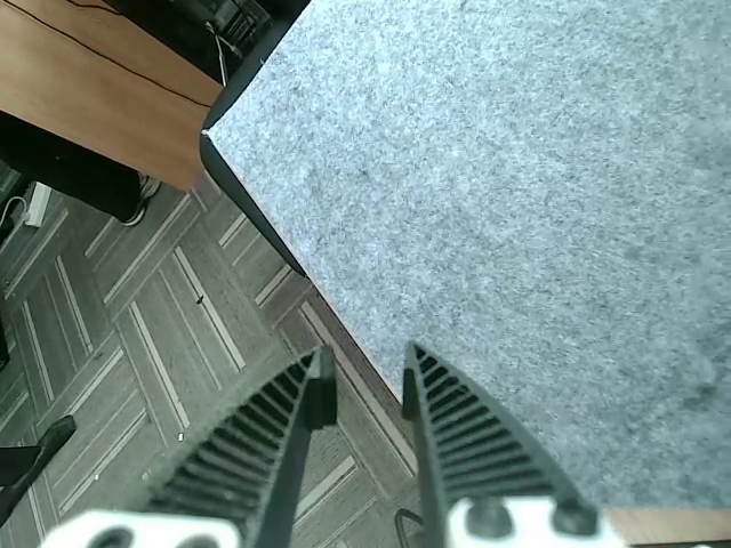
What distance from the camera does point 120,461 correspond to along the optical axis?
144.1 cm

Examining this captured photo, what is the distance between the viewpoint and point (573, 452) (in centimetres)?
25.9

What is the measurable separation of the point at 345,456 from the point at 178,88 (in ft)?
3.284

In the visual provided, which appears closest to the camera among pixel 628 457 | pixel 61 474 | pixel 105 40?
pixel 628 457

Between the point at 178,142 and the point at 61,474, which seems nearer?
the point at 178,142

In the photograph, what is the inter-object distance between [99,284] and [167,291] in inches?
13.52

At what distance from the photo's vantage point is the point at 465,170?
0.323 metres

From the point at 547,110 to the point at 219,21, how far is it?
135.0 cm

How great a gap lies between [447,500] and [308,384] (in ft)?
0.152

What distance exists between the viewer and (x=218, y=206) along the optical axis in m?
1.454

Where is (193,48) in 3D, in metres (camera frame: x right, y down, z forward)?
(-0.459, -0.614, 1.403)

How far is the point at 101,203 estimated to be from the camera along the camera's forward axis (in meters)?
1.568

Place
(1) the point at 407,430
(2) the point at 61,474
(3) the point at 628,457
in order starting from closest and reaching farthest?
(3) the point at 628,457 < (1) the point at 407,430 < (2) the point at 61,474

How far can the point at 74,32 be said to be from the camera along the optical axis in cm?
112.5

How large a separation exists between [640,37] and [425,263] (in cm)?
17.2

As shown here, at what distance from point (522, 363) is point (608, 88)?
0.160m

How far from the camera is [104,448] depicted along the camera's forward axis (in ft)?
4.882

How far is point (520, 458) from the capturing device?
89mm

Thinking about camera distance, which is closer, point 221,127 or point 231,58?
point 221,127

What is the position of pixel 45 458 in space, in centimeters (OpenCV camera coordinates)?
(-99.6, 57.5, 161.6)

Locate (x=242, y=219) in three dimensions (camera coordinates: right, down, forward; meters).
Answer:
(-0.326, -0.150, 1.396)

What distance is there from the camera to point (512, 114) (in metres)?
0.314

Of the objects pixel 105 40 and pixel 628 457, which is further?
pixel 105 40
